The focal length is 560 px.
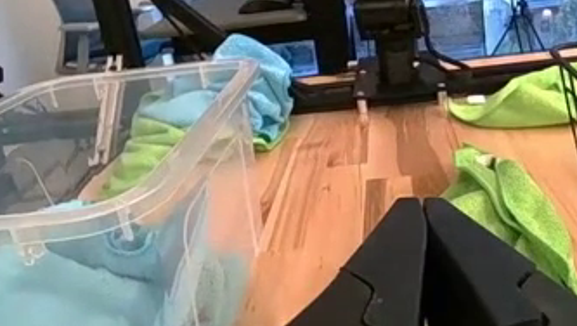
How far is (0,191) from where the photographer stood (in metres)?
0.406

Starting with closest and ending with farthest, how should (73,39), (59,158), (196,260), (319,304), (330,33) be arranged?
(319,304) → (196,260) → (59,158) → (330,33) → (73,39)

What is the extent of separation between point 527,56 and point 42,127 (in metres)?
0.673

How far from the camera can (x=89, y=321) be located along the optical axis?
26.0cm

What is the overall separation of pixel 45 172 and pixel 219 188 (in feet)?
0.515

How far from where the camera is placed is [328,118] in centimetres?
72.9

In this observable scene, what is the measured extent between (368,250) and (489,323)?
2.2 cm

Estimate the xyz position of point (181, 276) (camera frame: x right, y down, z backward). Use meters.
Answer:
(-0.052, 0.056, -0.295)

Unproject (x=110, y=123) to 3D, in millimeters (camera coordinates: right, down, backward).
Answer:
(-133, -30, -449)

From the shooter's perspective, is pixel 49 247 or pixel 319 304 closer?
pixel 319 304

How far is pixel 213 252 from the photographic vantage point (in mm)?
354

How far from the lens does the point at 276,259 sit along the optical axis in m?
0.458

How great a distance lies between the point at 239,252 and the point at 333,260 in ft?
0.240

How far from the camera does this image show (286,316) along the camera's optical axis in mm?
392

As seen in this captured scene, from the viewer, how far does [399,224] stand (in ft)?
0.295

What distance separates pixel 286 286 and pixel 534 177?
250mm

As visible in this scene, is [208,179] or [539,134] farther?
[539,134]

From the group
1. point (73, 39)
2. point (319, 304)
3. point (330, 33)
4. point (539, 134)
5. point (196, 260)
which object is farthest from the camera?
point (73, 39)

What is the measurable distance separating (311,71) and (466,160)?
81.6 cm

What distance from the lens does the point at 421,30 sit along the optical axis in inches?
28.09

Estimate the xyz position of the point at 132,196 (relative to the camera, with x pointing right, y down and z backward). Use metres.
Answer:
(-0.062, 0.013, -0.240)

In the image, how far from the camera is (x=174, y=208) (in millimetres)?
277

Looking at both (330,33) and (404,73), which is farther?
(330,33)
